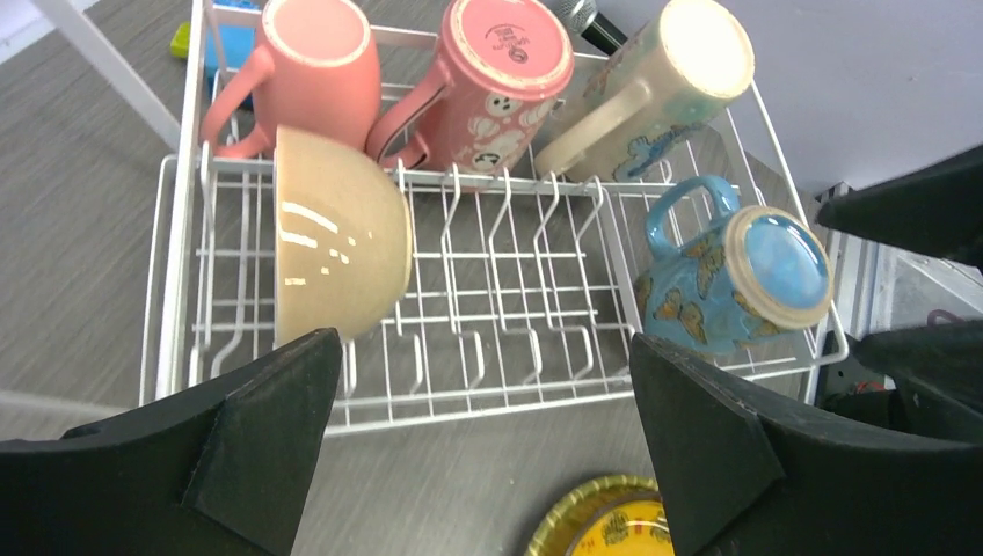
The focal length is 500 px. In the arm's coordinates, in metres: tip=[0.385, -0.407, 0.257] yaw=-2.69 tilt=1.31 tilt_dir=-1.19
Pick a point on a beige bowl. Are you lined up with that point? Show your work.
Beige bowl: pixel (342, 211)
Going straight down, the gripper lands at: (404, 426)
Gap right in the picture ≈ -0.047 m
Gap up in the picture ≈ 0.072 m
Picture right, in the arm's axes = (cos(yaw), sin(yaw)) = (cos(-2.69), sin(-2.69)) = (-0.900, -0.436)
Picture up, in the arm's axes = (-sin(yaw), cos(yaw)) = (0.436, -0.900)
Move = gap right · picture right + gap up · picture up = -0.047 · (-0.900, -0.436) + 0.072 · (0.436, -0.900) = (0.074, -0.044) m
New position = tip + move = (0.385, -0.407) + (0.074, -0.044) = (0.459, -0.451) m
Distance to move = √(0.074² + (-0.044)²) = 0.086 m
Lined up (within 0.02 m)? 0.086 ≥ 0.02, so no
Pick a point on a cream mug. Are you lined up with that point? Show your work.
Cream mug: pixel (670, 80)
Going straight down, the gripper lands at: (404, 426)
Gap right in the picture ≈ 0.132 m
Gap up in the picture ≈ 0.193 m
Picture right, in the arm's axes = (cos(yaw), sin(yaw)) = (cos(-2.69), sin(-2.69)) = (-0.900, -0.436)
Picture up, in the arm's axes = (-sin(yaw), cos(yaw)) = (0.436, -0.900)
Move = gap right · picture right + gap up · picture up = 0.132 · (-0.900, -0.436) + 0.193 · (0.436, -0.900) = (-0.035, -0.231) m
New position = tip + move = (0.385, -0.407) + (-0.035, -0.231) = (0.350, -0.638) m
Distance to move = √((-0.035)² + (-0.231)²) = 0.234 m
Lined up (within 0.02 m)? 0.234 ≥ 0.02, so no
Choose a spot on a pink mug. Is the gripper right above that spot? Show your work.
Pink mug: pixel (308, 74)
Going straight down, the gripper lands at: (404, 426)
Gap right in the picture ≈ -0.077 m
Gap up in the picture ≈ 0.167 m
Picture right, in the arm's axes = (cos(yaw), sin(yaw)) = (cos(-2.69), sin(-2.69)) = (-0.900, -0.436)
Picture up, in the arm's axes = (-sin(yaw), cos(yaw)) = (0.436, -0.900)
Move = gap right · picture right + gap up · picture up = -0.077 · (-0.900, -0.436) + 0.167 · (0.436, -0.900) = (0.142, -0.117) m
New position = tip + move = (0.385, -0.407) + (0.142, -0.117) = (0.527, -0.524) m
Distance to move = √(0.142² + (-0.117)²) = 0.184 m
Lined up (within 0.02 m)? 0.184 ≥ 0.02, so no
